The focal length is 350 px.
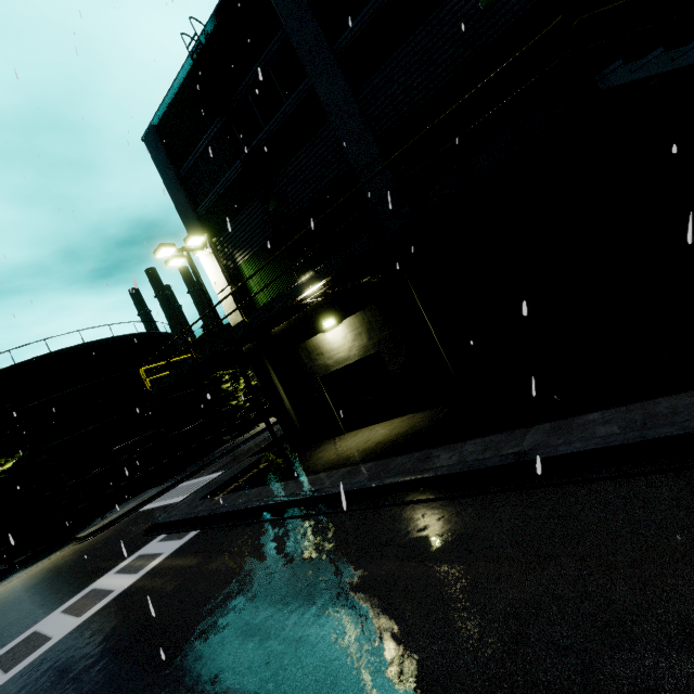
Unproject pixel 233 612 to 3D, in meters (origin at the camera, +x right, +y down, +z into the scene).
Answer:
(-1.90, 4.44, 5.82)

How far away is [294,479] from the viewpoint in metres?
10.6

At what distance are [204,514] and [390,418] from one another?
7.03 meters

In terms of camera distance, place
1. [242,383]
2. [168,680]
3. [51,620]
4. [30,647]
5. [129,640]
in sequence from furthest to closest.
[242,383] → [51,620] → [30,647] → [129,640] → [168,680]

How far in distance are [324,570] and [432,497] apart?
2.21 metres

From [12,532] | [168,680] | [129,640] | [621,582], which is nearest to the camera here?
[621,582]

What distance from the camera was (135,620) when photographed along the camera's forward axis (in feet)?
23.5

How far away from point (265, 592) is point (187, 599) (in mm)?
2316

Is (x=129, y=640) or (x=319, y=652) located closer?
(x=319, y=652)

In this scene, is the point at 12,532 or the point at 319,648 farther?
the point at 12,532

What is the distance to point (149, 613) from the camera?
7.20 m

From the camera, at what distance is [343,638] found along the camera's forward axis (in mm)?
4211

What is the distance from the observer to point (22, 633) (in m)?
9.52

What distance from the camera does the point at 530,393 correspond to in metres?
8.41

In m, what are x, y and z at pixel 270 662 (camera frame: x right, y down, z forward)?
(-0.96, 3.98, 4.38)

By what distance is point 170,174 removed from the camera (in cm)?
1460

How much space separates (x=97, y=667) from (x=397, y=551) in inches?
229

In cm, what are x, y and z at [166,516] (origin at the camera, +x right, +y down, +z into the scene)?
(-727, 684, 1398)

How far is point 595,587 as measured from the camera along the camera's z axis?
337cm

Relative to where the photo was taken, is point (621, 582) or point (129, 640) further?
point (129, 640)

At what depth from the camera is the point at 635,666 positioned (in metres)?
2.64

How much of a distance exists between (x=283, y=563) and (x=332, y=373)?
7279mm

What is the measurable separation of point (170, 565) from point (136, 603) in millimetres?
1313
